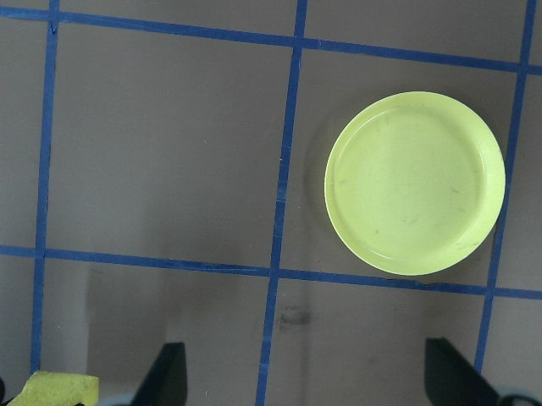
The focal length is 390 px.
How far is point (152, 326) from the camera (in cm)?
41.5
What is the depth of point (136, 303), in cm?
41.2
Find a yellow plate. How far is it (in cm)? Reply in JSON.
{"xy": [415, 186], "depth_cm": 40.5}
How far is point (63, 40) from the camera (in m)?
0.382
